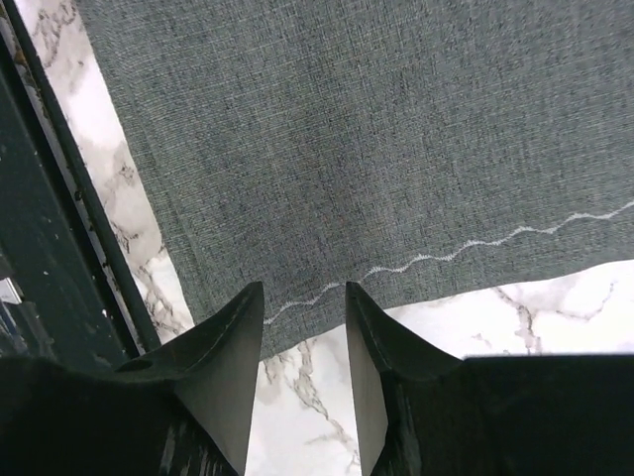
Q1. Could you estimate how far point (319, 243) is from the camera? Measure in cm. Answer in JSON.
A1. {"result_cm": 19}

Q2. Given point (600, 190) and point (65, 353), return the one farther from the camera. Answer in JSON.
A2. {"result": "point (65, 353)"}

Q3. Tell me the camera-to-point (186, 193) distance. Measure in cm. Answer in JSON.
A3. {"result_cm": 18}

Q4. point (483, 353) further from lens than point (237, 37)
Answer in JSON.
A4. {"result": true}

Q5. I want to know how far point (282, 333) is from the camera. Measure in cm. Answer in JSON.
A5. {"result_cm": 20}

